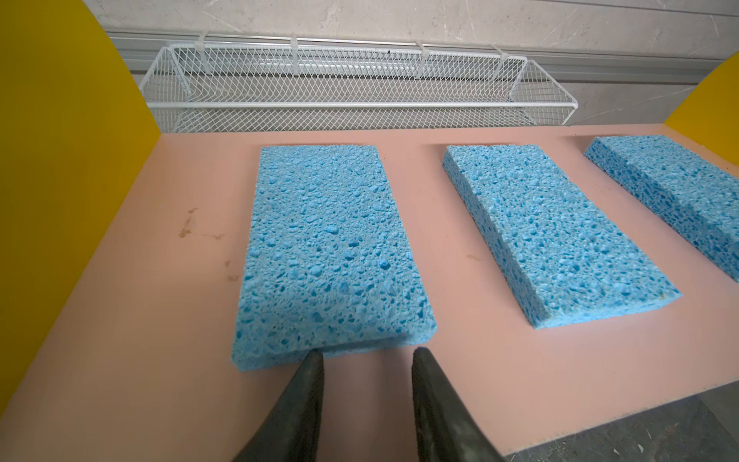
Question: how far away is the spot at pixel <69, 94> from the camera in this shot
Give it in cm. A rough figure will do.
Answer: Approx. 12 centimeters.

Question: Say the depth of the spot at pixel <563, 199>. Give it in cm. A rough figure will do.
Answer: Approx. 16 centimeters.

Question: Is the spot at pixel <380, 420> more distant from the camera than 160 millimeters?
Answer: Nope.

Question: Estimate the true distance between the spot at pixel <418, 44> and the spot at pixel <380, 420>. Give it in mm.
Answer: Approx. 356 millimeters.

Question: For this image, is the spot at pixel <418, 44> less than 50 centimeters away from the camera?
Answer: Yep.

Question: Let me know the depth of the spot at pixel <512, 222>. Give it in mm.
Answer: Approx. 140 millimeters.

